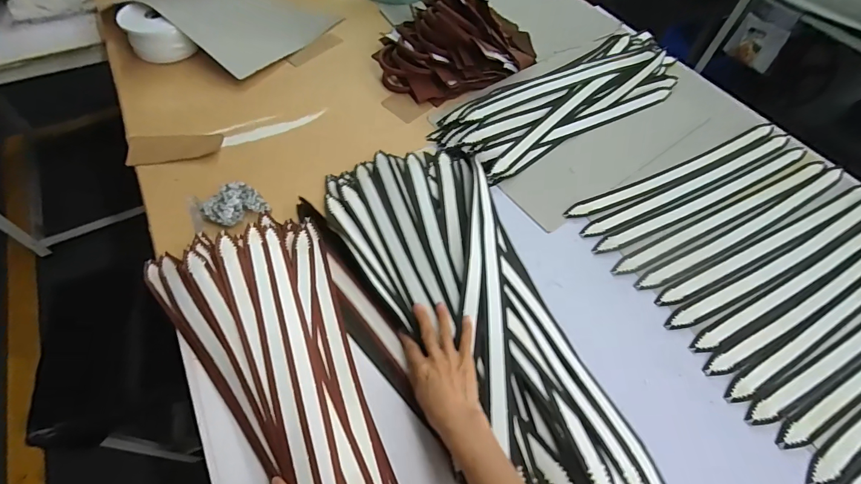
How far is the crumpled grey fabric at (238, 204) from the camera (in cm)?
65.4
